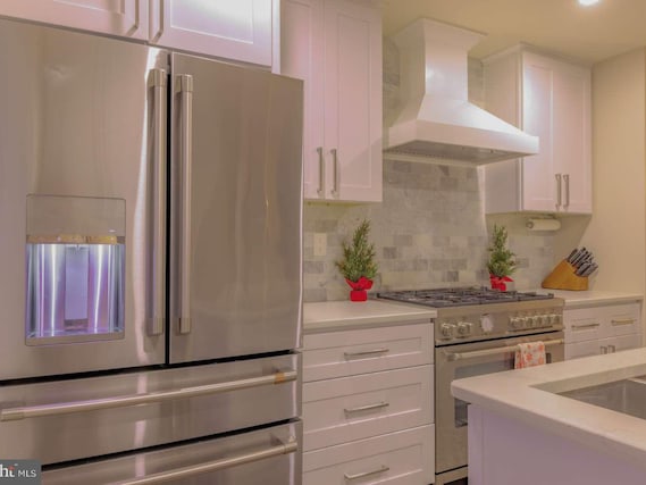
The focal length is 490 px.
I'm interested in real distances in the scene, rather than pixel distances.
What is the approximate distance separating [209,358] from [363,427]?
2.86 ft

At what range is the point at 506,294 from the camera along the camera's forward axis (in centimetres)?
278

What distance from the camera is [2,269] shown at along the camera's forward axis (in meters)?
1.29

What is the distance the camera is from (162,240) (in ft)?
4.83

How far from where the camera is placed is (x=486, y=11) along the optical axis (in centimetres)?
267

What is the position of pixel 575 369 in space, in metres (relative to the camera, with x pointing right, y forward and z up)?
(0.59, 1.15, -0.30)

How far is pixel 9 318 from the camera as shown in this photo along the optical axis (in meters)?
1.30

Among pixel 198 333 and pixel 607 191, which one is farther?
pixel 607 191

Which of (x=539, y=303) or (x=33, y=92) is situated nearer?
(x=33, y=92)

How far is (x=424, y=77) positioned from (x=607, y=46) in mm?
1357

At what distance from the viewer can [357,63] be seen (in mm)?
2501

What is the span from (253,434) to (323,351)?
474 millimetres

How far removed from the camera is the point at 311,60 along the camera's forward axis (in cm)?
236

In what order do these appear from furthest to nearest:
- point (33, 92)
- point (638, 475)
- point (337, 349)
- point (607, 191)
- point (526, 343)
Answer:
point (607, 191)
point (526, 343)
point (337, 349)
point (33, 92)
point (638, 475)

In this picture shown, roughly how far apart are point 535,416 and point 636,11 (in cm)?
276

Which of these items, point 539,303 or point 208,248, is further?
point 539,303

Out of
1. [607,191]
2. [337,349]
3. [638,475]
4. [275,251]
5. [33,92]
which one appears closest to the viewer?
[638,475]

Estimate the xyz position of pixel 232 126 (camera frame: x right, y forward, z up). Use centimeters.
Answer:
(-29, 160, 37)

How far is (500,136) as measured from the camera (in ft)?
8.81

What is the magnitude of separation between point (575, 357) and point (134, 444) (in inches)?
93.5

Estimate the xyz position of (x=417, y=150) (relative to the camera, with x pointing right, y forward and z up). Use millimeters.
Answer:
(546, 2856, 533)

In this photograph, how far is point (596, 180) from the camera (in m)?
3.45

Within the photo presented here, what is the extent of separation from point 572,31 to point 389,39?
1.09 m
